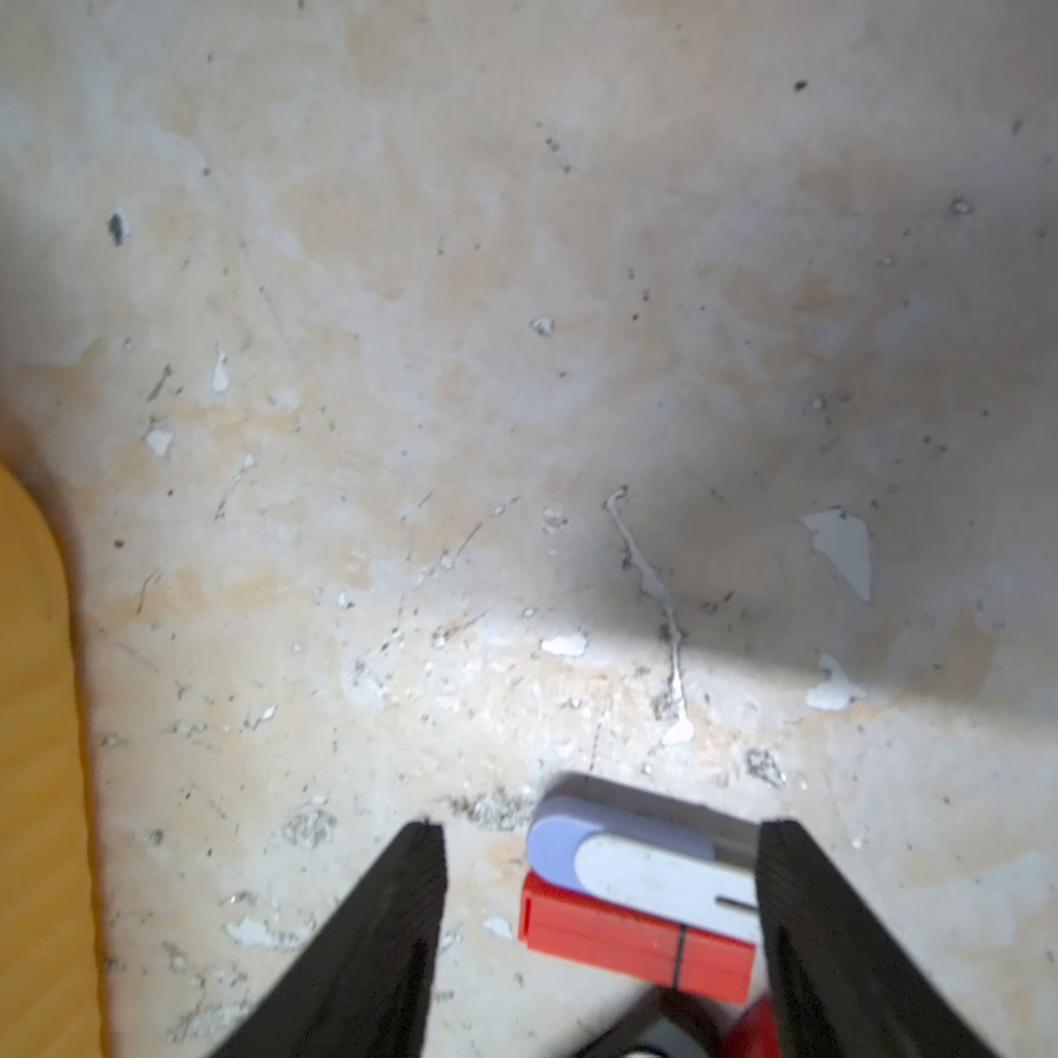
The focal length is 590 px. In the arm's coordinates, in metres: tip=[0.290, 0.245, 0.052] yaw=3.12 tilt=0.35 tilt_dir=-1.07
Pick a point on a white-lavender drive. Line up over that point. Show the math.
White-lavender drive: at (636, 857)
Going straight down, the gripper lands at: (608, 720)
Offset right in the image ≈ 0.008 m
Offset up in the image ≈ -0.028 m
Image right, in the arm's axes = (cos(yaw), sin(yaw)) = (cos(3.12), sin(3.12)) = (-1.000, 0.022)
Image up, in the arm's axes = (-sin(yaw), cos(yaw)) = (-0.022, -1.000)
Move = offset right × image right + offset up × image up = 0.008 × (-1.000, 0.022) + (-0.028) × (-0.022, -1.000) = (-0.007, 0.028) m
Target = tip + move = (0.290, 0.245) + (-0.007, 0.028) = (0.283, 0.273) m
Length of the move = √((-0.007)² + 0.028²) = 0.029 m
Lined up before moving (within 0.02 m)? 0.029 ≥ 0.02, so no
